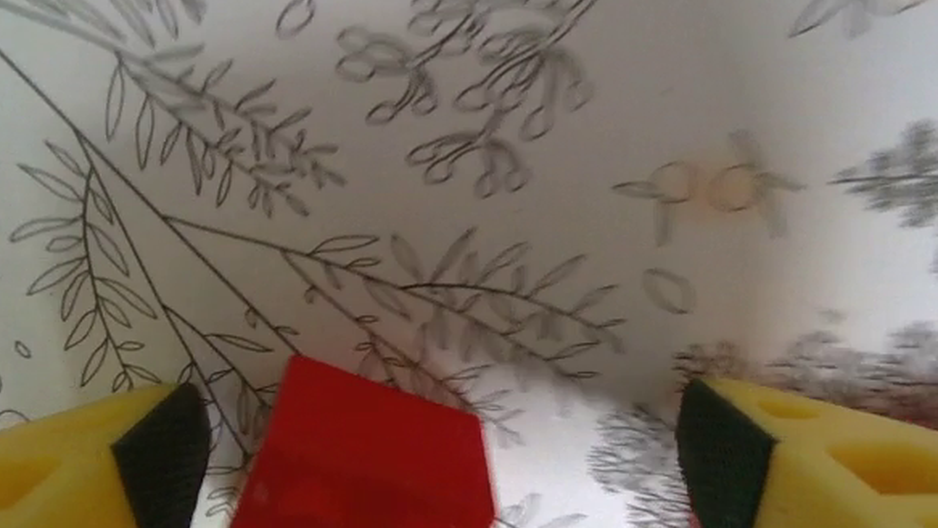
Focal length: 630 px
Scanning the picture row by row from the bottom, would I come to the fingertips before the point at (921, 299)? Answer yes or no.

yes

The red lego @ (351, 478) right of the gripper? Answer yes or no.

no

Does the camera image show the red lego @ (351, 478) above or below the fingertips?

below

